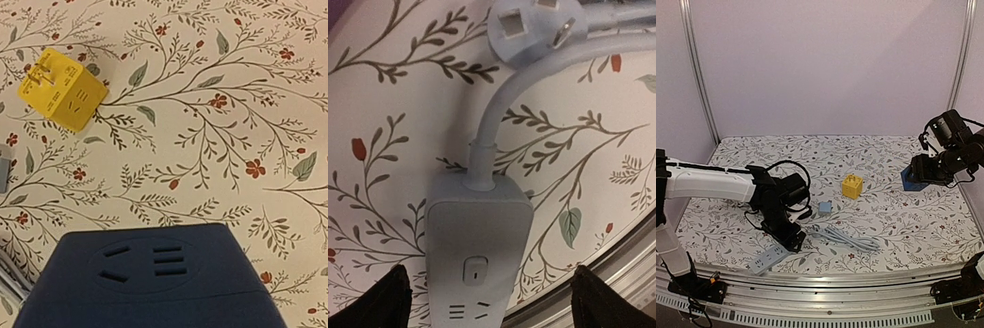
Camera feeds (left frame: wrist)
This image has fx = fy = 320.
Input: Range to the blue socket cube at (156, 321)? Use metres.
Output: The depth is 0.058 metres.
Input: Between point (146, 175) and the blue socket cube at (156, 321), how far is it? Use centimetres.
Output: Roughly 26.3 centimetres.
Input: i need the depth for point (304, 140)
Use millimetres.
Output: Roughly 293 millimetres.
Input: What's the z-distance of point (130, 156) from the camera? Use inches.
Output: Depth: 12.8 inches.
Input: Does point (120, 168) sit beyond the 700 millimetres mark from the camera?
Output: no
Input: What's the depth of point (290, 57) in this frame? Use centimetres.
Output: Roughly 30.7 centimetres from the viewpoint.
